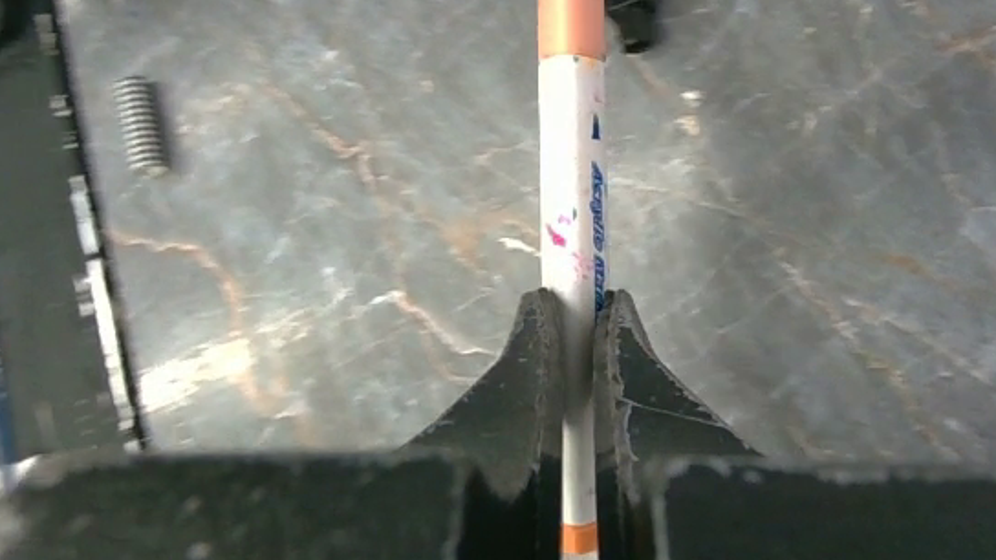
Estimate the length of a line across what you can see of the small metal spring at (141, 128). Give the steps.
Real span ≈ 3.5 cm
Endpoints: (132, 78), (150, 175)
Apparent span = √((150 − 132)² + (175 − 78)²) = 99 px
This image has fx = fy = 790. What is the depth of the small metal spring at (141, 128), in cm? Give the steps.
Depth = focal length × real span ÷ apparent span = 790 × 3.5 ÷ 99 = 27.9 cm
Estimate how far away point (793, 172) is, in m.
0.200
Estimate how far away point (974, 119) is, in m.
0.186
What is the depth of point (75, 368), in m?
0.280
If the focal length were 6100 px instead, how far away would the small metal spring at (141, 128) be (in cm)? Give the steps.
Depth = focal length × real span ÷ apparent span = 6100 × 3.5 ÷ 99 = 215.7 cm
